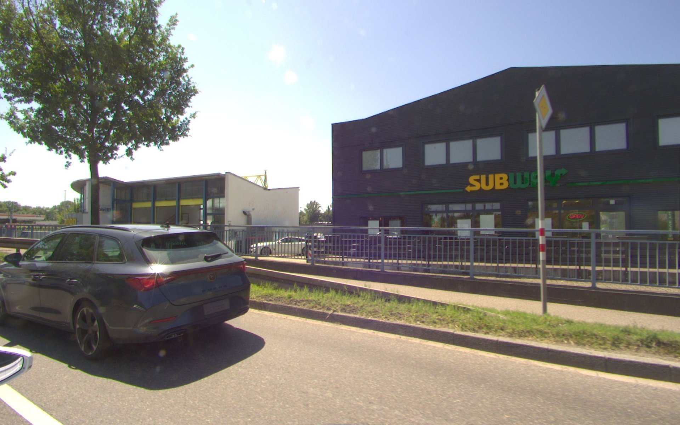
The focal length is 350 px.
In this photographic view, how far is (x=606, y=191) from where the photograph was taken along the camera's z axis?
13.8 metres

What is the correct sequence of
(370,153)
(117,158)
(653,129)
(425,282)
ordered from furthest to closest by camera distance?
(370,153)
(653,129)
(117,158)
(425,282)

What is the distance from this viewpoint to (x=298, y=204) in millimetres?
37477

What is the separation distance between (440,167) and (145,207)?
3107 centimetres

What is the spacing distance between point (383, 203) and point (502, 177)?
5.62 metres

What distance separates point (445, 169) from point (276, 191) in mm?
20595

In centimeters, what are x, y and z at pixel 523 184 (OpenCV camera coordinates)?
(791, -144, 1500)

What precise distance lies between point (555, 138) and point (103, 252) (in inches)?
644

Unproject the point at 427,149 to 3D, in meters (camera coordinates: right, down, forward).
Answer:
(4.25, -3.26, 17.03)

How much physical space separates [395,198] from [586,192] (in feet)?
26.0

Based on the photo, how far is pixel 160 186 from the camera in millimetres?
31290

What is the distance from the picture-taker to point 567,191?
47.1ft

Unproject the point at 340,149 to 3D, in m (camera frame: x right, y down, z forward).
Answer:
(0.00, -3.64, 18.89)

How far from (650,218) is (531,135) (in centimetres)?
522

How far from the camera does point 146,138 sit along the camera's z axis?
36.7 ft

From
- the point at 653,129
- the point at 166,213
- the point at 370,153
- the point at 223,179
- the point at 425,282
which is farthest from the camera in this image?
the point at 166,213

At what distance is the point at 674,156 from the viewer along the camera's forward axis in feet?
42.3

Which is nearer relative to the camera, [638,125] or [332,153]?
[638,125]

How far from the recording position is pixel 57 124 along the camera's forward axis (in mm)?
11540

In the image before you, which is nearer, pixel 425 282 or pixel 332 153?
pixel 425 282

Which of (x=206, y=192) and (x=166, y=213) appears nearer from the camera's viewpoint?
(x=206, y=192)

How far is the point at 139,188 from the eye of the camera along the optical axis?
107 feet

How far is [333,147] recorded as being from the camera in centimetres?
1903
